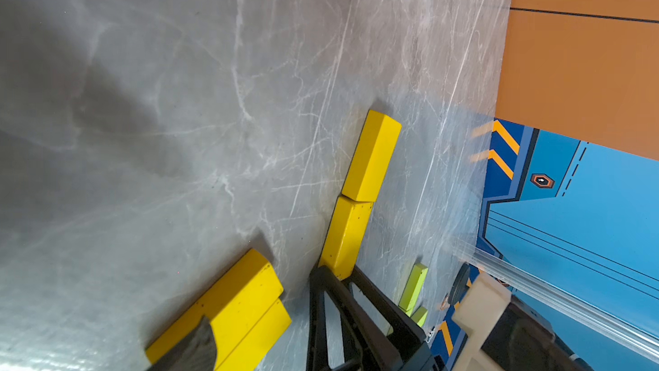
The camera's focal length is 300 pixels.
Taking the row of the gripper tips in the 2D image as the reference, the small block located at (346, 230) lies above it.
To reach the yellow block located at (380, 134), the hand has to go right.
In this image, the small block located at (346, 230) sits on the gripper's left.
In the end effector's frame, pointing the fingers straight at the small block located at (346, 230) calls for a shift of 14 mm left and 48 mm down.
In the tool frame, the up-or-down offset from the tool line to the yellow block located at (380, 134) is 1 centimeter up.
